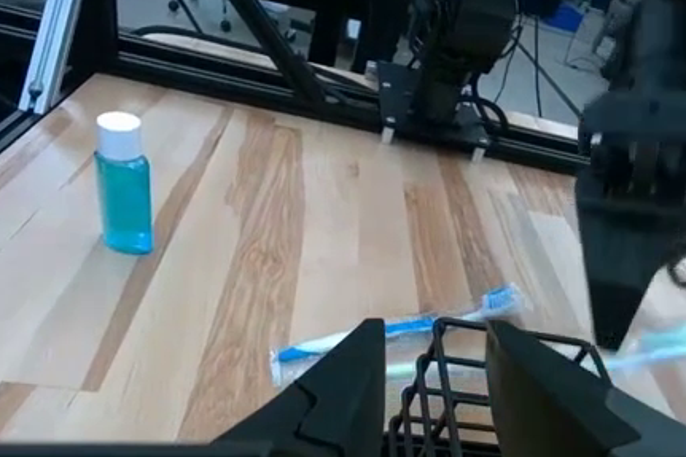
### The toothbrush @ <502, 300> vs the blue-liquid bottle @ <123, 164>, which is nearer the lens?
blue-liquid bottle

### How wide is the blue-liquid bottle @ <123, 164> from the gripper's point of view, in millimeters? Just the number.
30

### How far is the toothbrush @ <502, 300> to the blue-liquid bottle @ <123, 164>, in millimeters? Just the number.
263

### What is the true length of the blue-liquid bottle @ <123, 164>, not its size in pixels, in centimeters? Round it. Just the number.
9

